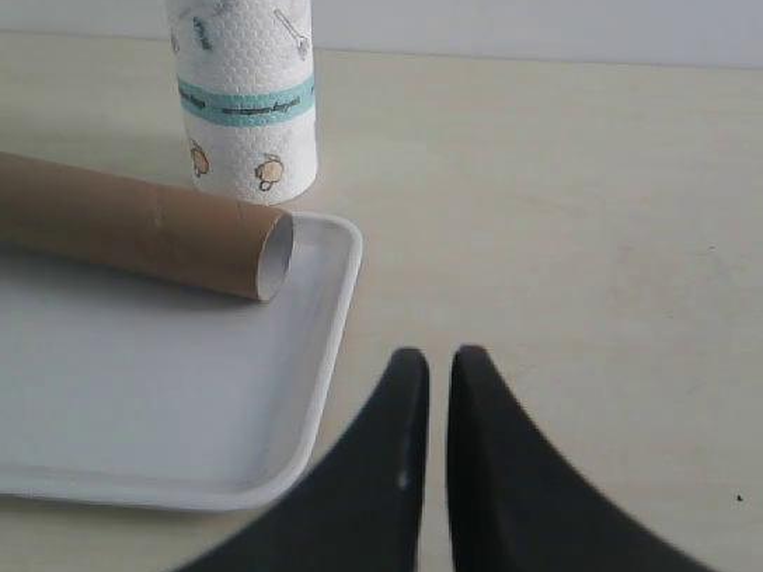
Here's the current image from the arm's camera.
Q: Along the approach vector, what's the offset from the TCP to the brown cardboard tube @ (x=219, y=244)?
A: ~22.4 centimetres.
Q: Euclidean distance, fingertips → the white tray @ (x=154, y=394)?
A: ~24.9 centimetres.
Q: How far should the hand move laterally to line up with the brown cardboard tube?
A: Left: 11.2 centimetres.
